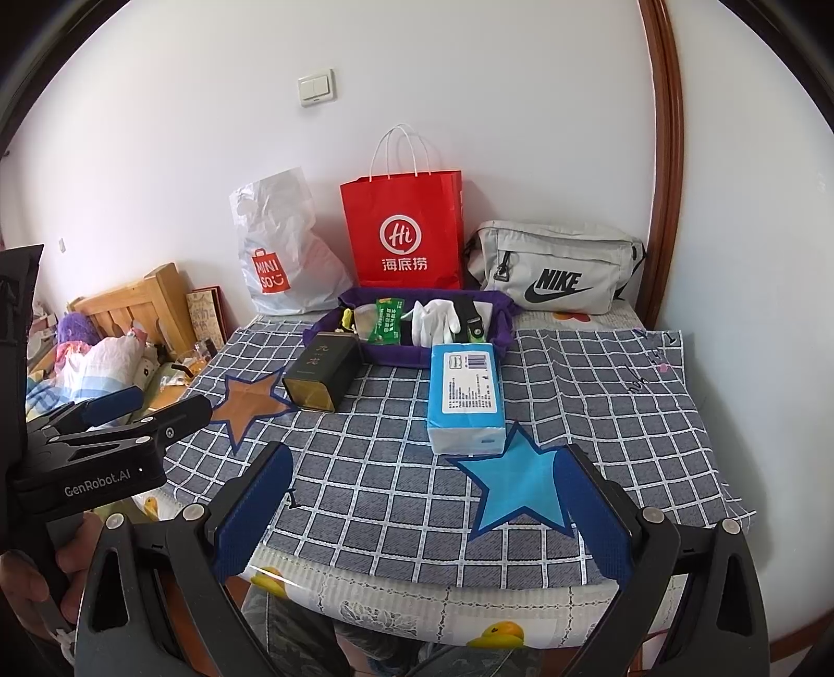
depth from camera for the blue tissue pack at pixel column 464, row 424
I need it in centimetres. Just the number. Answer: 34.9
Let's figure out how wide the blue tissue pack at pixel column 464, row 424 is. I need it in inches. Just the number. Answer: 3.5
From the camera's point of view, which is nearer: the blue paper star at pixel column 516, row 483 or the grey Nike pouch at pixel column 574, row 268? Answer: blue paper star
